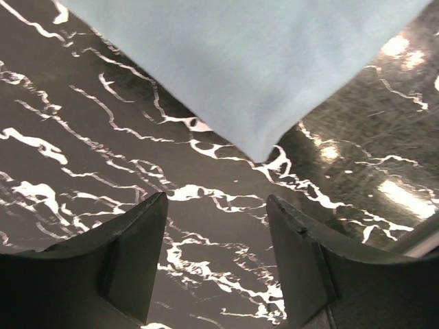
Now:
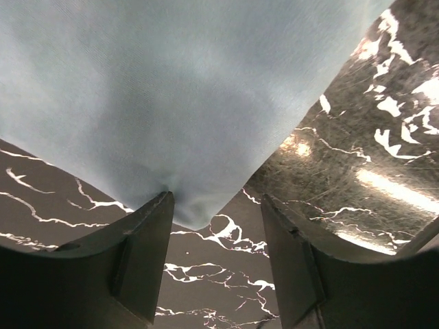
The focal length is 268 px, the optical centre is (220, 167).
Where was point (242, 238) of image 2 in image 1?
[289, 173]
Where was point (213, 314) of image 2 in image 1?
[245, 250]
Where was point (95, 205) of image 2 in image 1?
[165, 119]
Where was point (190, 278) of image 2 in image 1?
[232, 208]
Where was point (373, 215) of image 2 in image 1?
[417, 168]
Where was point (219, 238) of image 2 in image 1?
[268, 170]
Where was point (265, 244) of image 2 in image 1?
[309, 183]
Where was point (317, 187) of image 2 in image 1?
[369, 130]
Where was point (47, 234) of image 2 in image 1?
[117, 143]
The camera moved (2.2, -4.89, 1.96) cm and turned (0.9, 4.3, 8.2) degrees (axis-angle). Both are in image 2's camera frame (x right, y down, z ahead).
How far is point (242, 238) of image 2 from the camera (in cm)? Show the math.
In image 1: (289, 173)
Lens distortion: small
Without the rotation = (289, 173) rotated by (-0.9, -4.3, -8.2) degrees = (268, 169)
Parallax in y = 169 - 238 = -69 px
Pixels from centre = 169 - 167 = 2 px
Depth = (focal length * move down - pixels from centre * move ahead) / parallax = (268 * (-4.89) - 2 * 1.96) / (-69) = (-1310.52 - 3.92) / (-69) = -1314.44 / (-69) = 19.0 cm
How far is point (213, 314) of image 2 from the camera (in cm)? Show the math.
In image 1: (245, 250)
Lens distortion: small
Without the rotation = (245, 250) rotated by (-0.9, -4.3, -8.2) degrees = (237, 251)
Parallax in y = 251 - 314 = -63 px
Pixels from centre = 251 - 167 = 84 px
Depth = (focal length * move down - pixels from centre * move ahead) / parallax = (268 * (-4.89) - 84 * 1.96) / (-63) = (-1310.52 - 164.64) / (-63) = -1475.16 / (-63) = 23.4 cm
